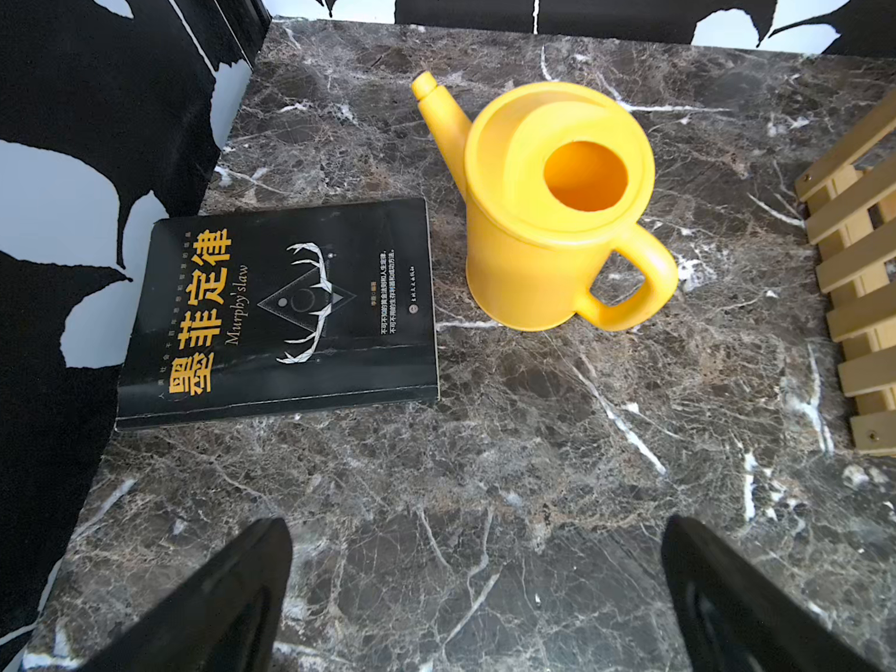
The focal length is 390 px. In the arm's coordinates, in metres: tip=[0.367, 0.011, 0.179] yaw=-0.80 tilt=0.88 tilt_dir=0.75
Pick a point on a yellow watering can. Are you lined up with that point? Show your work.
Yellow watering can: pixel (550, 163)
Where the gripper would land if lowered straight down: (470, 511)
Gap right in the picture ≈ 0.041 m
Gap up in the picture ≈ 0.153 m
Picture right, in the arm's axes = (cos(yaw), sin(yaw)) = (cos(-0.80), sin(-0.80)) = (0.697, -0.717)
Picture up, in the arm's axes = (-sin(yaw), cos(yaw)) = (0.717, 0.697)
Move = gap right × picture right + gap up × picture up = 0.041 × (0.697, -0.717) + 0.153 × (0.717, 0.697) = (0.138, 0.077) m
New position = tip + move = (0.367, 0.011) + (0.138, 0.077) = (0.505, 0.088) m
Length of the move = √(0.138² + 0.077²) = 0.158 m
Lined up (within 0.02 m)? 0.158 ≥ 0.02, so no
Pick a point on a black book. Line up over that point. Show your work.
Black book: pixel (284, 318)
Where the gripper would land if lowered straight down: (470, 511)
Gap right in the picture ≈ -0.130 m
Gap up in the picture ≈ 0.116 m
Picture right, in the arm's axes = (cos(yaw), sin(yaw)) = (cos(-0.80), sin(-0.80)) = (0.697, -0.717)
Picture up, in the arm's axes = (-sin(yaw), cos(yaw)) = (0.717, 0.697)
Move = gap right × picture right + gap up × picture up = -0.130 × (0.697, -0.717) + 0.116 × (0.717, 0.697) = (-0.007, 0.174) m
New position = tip + move = (0.367, 0.011) + (-0.007, 0.174) = (0.360, 0.185) m
Length of the move = √((-0.007)² + 0.174²) = 0.174 m
Lined up before moving (within 0.02 m)? 0.174 ≥ 0.02, so no
